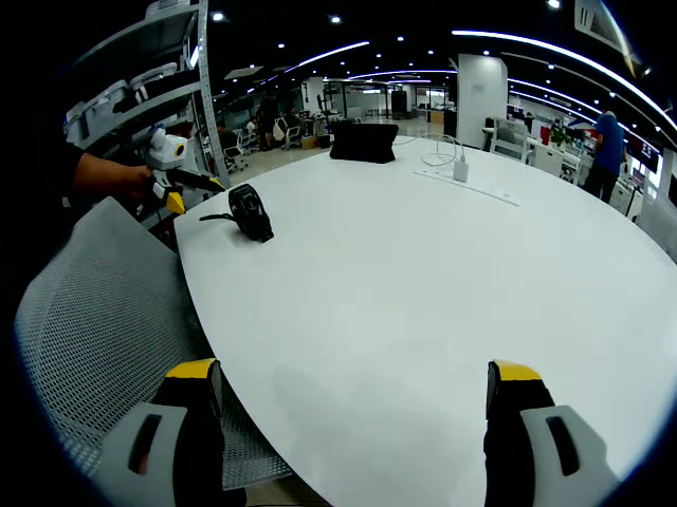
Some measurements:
1. Is the surface at x=392, y=349 nearer than 30 cm to the camera or not? (Y/N)
Y
2. How far away does the surface at x=392, y=285 sit from the point where this was shot, in cm? Number only.
25.6
3. which one is more distant the surface at x=226, y=147 or the surface at x=292, y=153
surface at x=292, y=153
4. How much is the distance from the surface at x=261, y=189 to the surface at x=392, y=285, in cm? Number only.
48.5
5. For this image, determine the depth of the surface at x=329, y=280. Measure in cm. Number only.
27.3
6. The surface at x=285, y=72 vs the surface at x=261, y=189, which is nearer the lens?
surface at x=261, y=189
7. Say how far the surface at x=329, y=280 is from the surface at x=392, y=349. Measure in cm. Number only.
11.7
8. Distance, the surface at x=292, y=153 to the surface at x=285, y=72, in cm? Number only.
329.0
